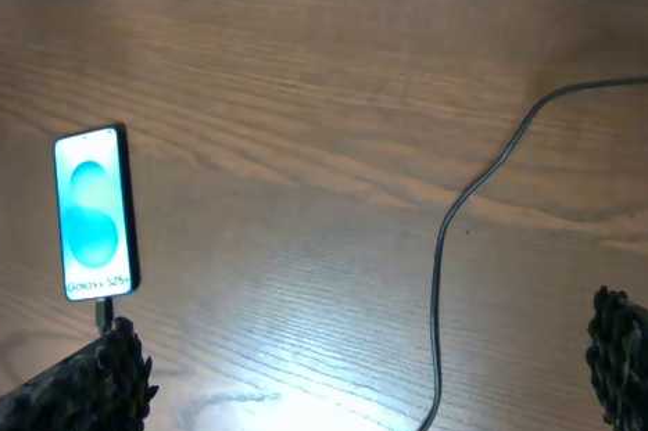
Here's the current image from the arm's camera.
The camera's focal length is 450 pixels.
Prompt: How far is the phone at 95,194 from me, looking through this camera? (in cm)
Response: 41.9

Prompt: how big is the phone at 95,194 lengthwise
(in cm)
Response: 15.6

